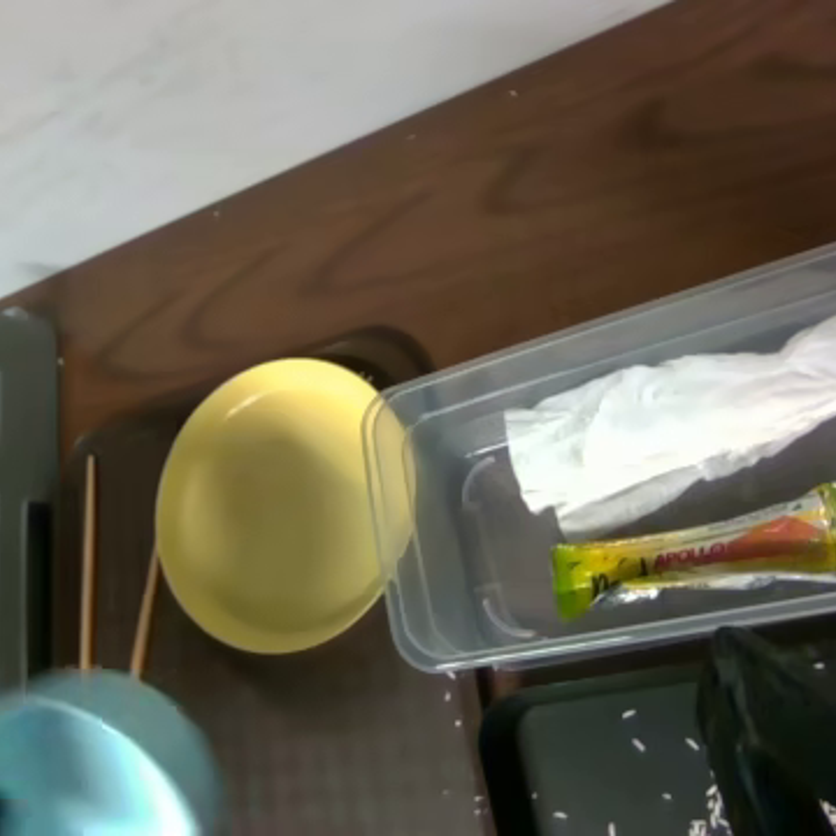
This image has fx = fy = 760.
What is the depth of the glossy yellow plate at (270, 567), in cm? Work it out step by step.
Actual size: about 18.8 cm
Edges: (262, 366), (273, 651)
Size in pixels = sqrt((273 - 262)^2 + (651 - 366)^2) = 285 px
Distance = focal length * actual size / size in pixels = 760 * 18.8 / 285 = 50.1 cm
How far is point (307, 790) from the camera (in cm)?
43.3
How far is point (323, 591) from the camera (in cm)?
46.2
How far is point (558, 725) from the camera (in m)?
0.382
